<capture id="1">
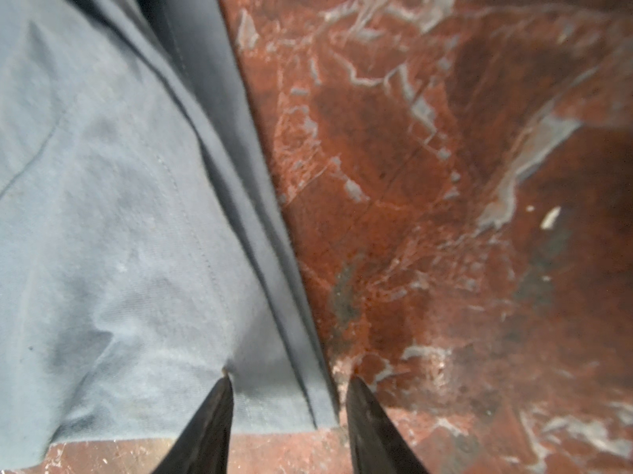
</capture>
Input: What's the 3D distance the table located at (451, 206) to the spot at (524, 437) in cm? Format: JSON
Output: {"answer_cm": 7.6}
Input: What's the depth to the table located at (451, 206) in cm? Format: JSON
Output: {"answer_cm": 8.0}
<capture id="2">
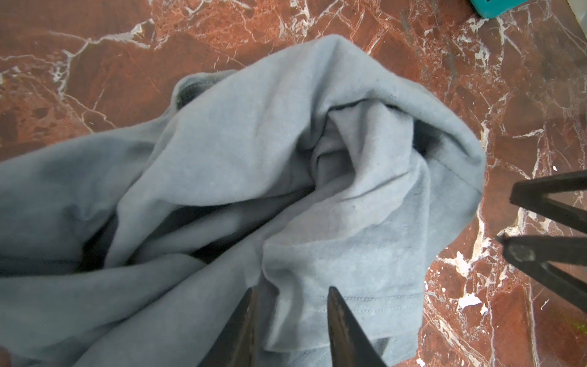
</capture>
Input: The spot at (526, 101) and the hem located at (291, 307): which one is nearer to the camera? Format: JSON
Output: {"answer": "hem located at (291, 307)"}
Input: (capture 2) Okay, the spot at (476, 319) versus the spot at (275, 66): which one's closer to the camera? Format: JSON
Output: {"answer": "spot at (275, 66)"}
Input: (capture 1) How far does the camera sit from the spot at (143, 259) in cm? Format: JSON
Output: {"answer_cm": 8.6}
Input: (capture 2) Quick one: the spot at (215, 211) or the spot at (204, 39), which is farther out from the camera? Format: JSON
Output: {"answer": "spot at (204, 39)"}
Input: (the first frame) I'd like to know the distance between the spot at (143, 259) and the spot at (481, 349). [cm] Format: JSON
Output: {"answer_cm": 11.3}
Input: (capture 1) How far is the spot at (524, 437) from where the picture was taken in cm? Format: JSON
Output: {"answer_cm": 9.4}
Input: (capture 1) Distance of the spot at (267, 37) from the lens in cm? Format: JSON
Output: {"answer_cm": 7.5}
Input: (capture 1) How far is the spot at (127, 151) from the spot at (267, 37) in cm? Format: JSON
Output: {"answer_cm": 5.2}
